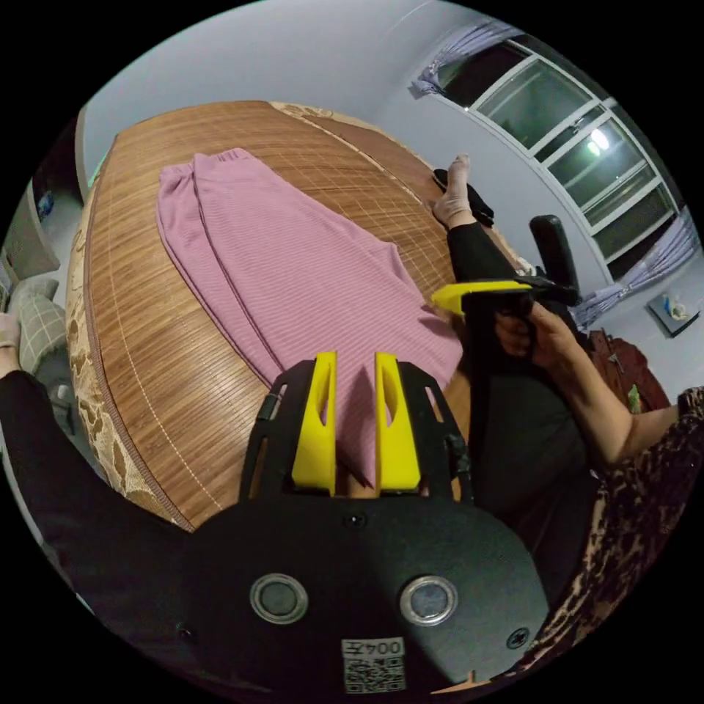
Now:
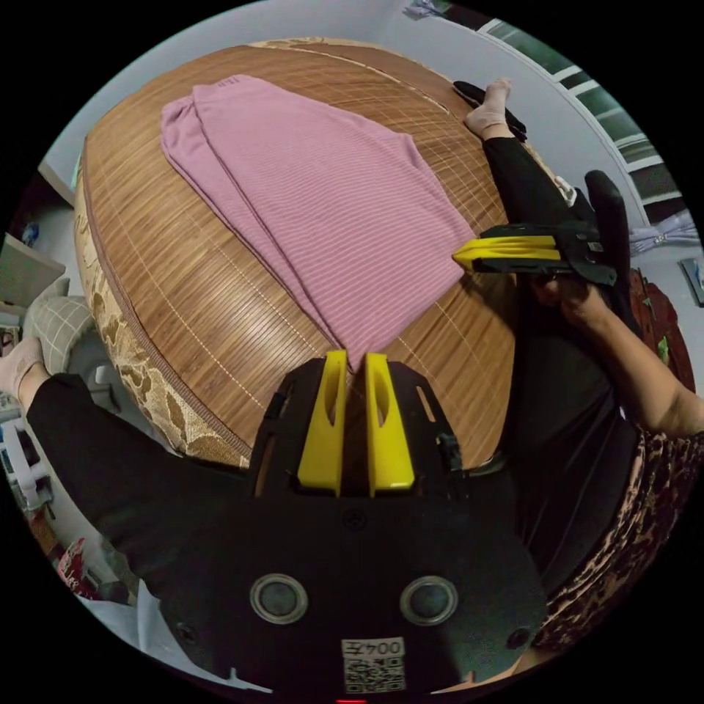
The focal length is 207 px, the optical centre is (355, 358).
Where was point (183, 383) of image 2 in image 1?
[129, 436]
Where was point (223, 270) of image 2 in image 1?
[181, 340]
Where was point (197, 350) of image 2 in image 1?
[145, 410]
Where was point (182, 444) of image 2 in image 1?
[121, 491]
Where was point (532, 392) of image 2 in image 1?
[487, 476]
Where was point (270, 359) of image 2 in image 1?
[208, 434]
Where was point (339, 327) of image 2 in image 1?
hidden
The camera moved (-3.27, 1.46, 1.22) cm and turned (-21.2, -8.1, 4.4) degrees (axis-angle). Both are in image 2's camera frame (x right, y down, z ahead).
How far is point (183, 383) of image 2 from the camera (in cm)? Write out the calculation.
In image 1: (129, 436)
Lens distortion: too large to triangulate
Depth by eye ≈ 15.7 cm
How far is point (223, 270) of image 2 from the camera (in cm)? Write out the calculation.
In image 1: (181, 340)
Lens distortion: too large to triangulate
Depth by eye ≈ 17.0 cm
